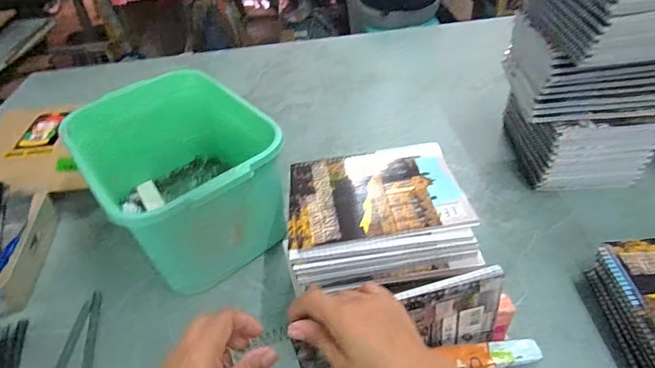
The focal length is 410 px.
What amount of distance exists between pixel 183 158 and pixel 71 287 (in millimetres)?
294

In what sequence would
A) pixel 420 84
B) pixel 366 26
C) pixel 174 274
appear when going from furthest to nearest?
pixel 366 26, pixel 420 84, pixel 174 274

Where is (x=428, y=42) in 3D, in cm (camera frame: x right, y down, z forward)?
(28.9, -40.5, 119.0)

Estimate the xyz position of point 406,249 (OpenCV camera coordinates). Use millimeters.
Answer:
(84, 70, 445)

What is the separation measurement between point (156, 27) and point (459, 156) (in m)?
2.195

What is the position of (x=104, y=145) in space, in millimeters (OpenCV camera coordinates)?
(-388, -66, 720)

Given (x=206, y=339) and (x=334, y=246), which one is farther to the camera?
(x=334, y=246)

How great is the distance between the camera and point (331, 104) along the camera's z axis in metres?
0.958

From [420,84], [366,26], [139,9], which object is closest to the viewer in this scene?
[420,84]

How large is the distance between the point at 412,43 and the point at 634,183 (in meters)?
0.693

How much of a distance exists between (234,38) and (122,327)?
177.8 centimetres

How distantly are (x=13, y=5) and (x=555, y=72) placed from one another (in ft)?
8.973

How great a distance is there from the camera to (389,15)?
1.847 metres

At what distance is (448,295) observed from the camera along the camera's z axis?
0.371 m

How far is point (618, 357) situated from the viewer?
48.6 cm

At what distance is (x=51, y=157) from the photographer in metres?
0.781

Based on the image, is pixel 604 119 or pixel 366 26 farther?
pixel 366 26

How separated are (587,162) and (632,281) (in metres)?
0.232

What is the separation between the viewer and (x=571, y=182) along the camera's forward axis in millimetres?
661

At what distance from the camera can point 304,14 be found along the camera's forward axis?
96.01 inches

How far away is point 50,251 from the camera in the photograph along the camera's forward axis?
2.243 ft

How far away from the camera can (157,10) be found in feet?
7.735

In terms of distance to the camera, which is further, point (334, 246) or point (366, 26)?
point (366, 26)
